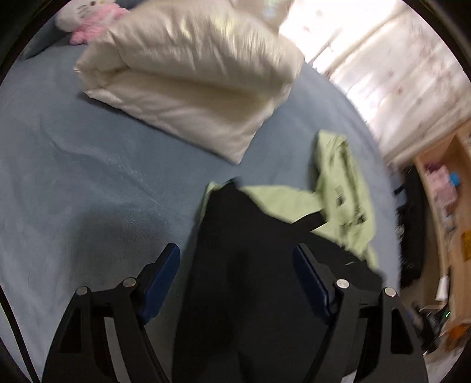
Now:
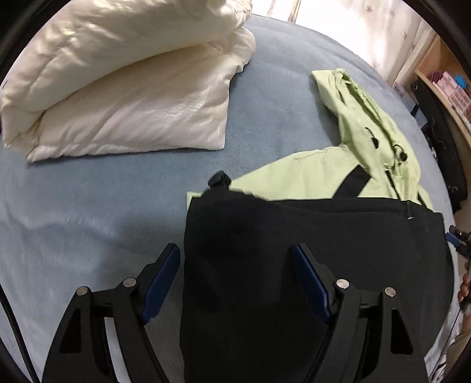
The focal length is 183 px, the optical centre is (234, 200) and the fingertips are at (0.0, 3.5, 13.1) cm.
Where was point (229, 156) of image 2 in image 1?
[240, 171]
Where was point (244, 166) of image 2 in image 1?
[246, 181]
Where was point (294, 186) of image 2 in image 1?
[273, 206]
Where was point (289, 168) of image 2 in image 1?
[273, 194]
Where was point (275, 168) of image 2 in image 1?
[264, 190]
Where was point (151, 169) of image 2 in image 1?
[188, 156]
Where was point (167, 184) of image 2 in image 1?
[197, 171]
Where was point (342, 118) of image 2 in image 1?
[323, 174]
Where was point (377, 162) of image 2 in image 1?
[336, 214]
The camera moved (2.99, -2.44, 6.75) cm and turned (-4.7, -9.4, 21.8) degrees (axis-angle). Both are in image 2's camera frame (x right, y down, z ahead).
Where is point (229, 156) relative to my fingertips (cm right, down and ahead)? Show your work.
In image 1: (240, 171)
Lens distortion: small
Without the rotation = (240, 171) rotated by (4.7, 9.4, -21.8) degrees = (256, 149)
Disparity in x = 256 − 229 = 27 px
Pixels from centre = 256 − 234 = 22 px
Depth = (focal length × move right − pixels from centre × move ahead) ÷ disparity = (183 × 2.99 − 22 × 6.75) ÷ 27 = (547.17 − 148.5) ÷ 27 = 398.67 ÷ 27 = 14.8 cm
Right of the camera = (x − centre x) × depth ÷ focal length = (229 − 234) × 14.8 ÷ 183 = -0.4 cm
Down from the camera = (y − centre y) × depth ÷ focal length = (156 − 200) × 14.8 ÷ 183 = -3.6 cm
From the fingertips = (right, down, depth) − fingertips = (-0.4, -3.6, 14.8) − (0.0, 3.5, 13.1) = (-0.4, -7.1, 1.7) cm
Between the fingers? no
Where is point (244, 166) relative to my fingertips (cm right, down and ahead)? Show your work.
In image 1: (246, 181)
Lens distortion: small
Without the rotation = (246, 181) rotated by (4.7, 9.4, -21.8) degrees = (265, 156)
Disparity in x = 265 − 244 = 21 px
Pixels from centre = 265 − 234 = 31 px
Depth = (focal length × move right − pixels from centre × move ahead) ÷ disparity = (183 × 2.99 − 31 × 6.75) ÷ 21 = (547.17 − 209.25) ÷ 21 = 337.92 ÷ 21 = 16.1 cm
Right of the camera = (x − centre x) × depth ÷ focal length = (244 − 234) × 16.1 ÷ 183 = 0.9 cm
Down from the camera = (y − centre y) × depth ÷ focal length = (166 − 200) × 16.1 ÷ 183 = -3.0 cm
From the fingertips = (right, down, depth) − fingertips = (0.9, -3.0, 16.1) − (0.0, 3.5, 13.1) = (0.9, -6.5, 3.0) cm
Between the fingers? no
